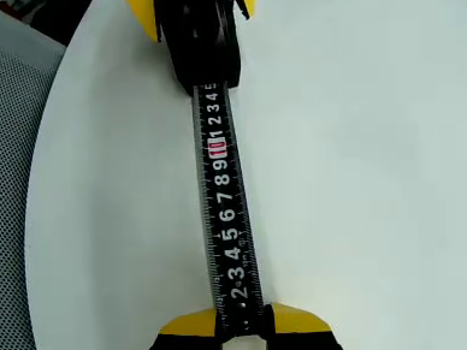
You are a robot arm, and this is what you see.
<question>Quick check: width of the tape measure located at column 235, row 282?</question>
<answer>0.022 m.</answer>
